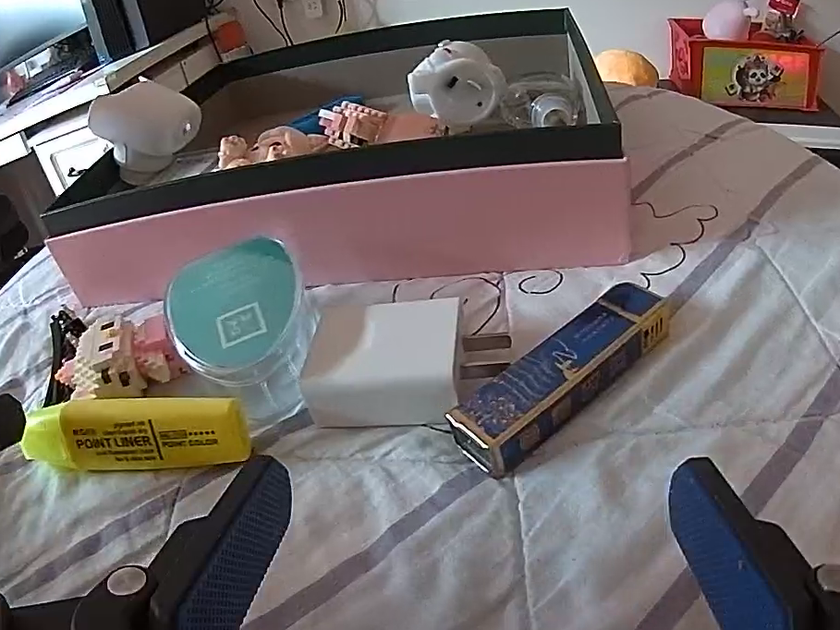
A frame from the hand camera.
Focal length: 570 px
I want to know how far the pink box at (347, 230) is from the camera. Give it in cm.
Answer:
~21.3 cm
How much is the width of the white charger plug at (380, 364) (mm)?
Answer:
~49 mm
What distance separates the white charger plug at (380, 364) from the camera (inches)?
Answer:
~6.5 in
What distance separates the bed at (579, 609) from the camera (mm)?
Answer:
~117 mm
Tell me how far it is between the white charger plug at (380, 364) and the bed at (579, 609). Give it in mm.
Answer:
~88 mm
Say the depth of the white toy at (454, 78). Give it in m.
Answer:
~0.293 m
